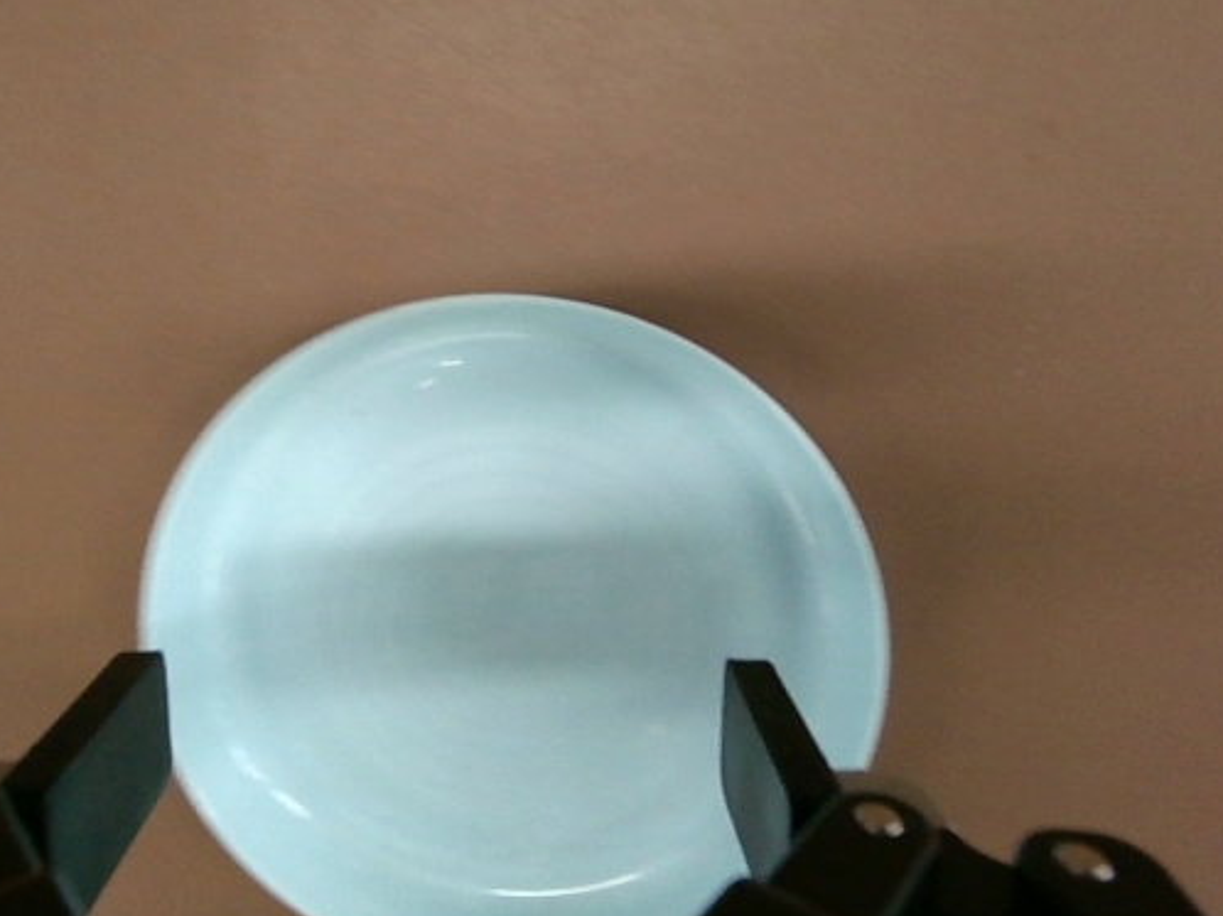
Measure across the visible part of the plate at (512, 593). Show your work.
True size ≈ 18.6 cm
Opposite edges: (141, 609), (885, 609)
Size in pixels = 885 - 141 = 744 px
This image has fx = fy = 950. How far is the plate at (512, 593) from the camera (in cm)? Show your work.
Distance from the camera = focal length * true size / size in pixels = 950 * 18.6 / 744 = 23.8 cm
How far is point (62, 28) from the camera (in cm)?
23.6
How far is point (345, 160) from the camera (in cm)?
23.5
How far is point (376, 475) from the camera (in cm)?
24.3
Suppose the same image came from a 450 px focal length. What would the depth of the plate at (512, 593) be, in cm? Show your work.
Distance from the camera = focal length * true size / size in pixels = 450 * 18.6 / 744 = 11.2 cm
